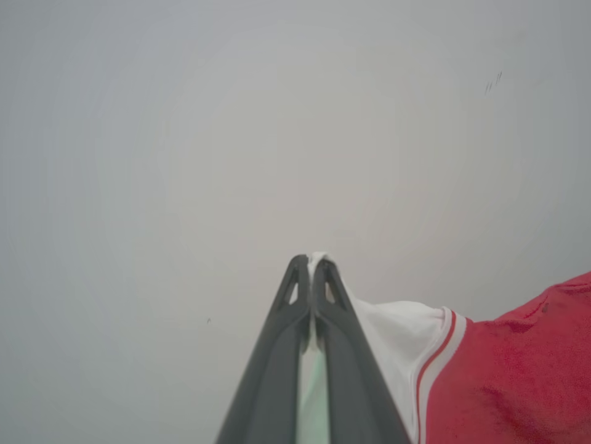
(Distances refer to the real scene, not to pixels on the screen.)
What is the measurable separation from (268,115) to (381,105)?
16.6cm

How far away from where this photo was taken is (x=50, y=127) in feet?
1.32

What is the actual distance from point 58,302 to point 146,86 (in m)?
0.34

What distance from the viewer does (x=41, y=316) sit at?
1.540 ft

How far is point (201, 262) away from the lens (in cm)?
46.3

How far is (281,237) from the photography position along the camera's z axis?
46.1 cm

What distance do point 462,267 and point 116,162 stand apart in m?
0.55

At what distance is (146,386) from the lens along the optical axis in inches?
20.04

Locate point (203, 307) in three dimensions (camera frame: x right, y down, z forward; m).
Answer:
(-0.142, 0.132, 0.481)

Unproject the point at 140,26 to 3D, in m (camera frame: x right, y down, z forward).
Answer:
(-0.196, -0.246, 0.379)

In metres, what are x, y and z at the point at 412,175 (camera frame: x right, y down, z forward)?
(0.179, -0.071, 0.450)

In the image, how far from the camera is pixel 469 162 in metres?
0.45

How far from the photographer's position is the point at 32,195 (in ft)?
1.39

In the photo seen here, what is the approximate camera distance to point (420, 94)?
0.44 m

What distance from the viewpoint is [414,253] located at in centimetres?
48.0

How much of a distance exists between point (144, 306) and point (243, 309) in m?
0.15

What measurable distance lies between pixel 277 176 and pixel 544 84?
46.7 centimetres

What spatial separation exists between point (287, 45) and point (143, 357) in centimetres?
51.9
